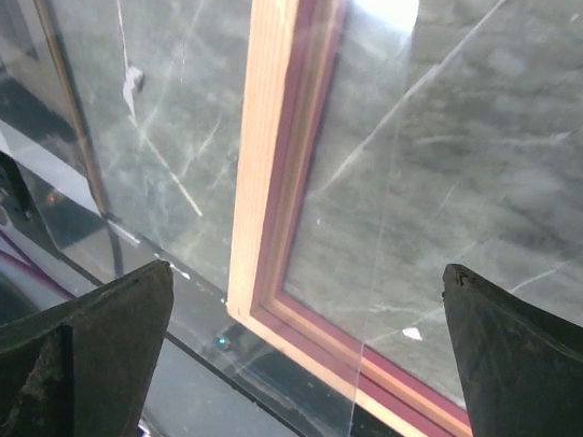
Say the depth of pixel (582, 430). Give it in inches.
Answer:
2.6in
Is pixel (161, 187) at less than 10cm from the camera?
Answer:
no
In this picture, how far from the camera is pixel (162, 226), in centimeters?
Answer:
29.8cm
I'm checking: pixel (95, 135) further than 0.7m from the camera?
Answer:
no
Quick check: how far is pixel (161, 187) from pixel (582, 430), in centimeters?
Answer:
24.0cm
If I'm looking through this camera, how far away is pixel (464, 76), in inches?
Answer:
5.1in
